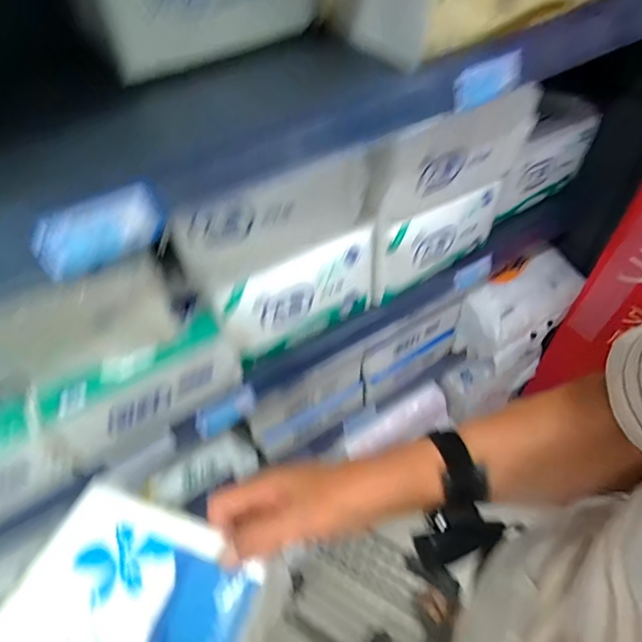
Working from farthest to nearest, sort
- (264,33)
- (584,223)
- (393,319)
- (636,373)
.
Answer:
(584,223) → (393,319) → (264,33) → (636,373)

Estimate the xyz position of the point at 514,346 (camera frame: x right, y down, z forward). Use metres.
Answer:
(0.389, 0.050, 0.912)

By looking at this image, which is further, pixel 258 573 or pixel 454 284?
pixel 454 284

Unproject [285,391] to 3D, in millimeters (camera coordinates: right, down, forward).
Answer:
(-60, 118, 758)

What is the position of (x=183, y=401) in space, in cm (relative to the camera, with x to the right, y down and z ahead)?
(-17.8, 10.5, 58.7)

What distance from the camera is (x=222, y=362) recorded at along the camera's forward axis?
1.948 feet

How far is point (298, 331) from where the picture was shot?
0.645m

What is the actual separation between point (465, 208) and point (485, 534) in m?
0.462

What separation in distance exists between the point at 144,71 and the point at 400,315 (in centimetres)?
51.0

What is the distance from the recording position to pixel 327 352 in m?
0.747

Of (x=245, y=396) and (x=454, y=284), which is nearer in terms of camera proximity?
(x=245, y=396)

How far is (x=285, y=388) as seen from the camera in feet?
2.460

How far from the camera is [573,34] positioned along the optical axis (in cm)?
51.1

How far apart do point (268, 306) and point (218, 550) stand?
324 mm

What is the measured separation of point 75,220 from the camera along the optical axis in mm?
345

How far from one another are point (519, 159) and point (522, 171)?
0.124ft

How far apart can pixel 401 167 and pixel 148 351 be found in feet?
1.217

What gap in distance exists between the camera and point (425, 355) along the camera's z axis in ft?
3.035

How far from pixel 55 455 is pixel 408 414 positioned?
688 mm

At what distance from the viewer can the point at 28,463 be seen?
20.37 inches

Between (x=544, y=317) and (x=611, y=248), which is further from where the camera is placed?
(x=544, y=317)

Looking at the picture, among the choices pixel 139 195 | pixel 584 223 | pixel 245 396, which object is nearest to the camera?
pixel 139 195

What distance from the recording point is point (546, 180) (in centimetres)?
77.9
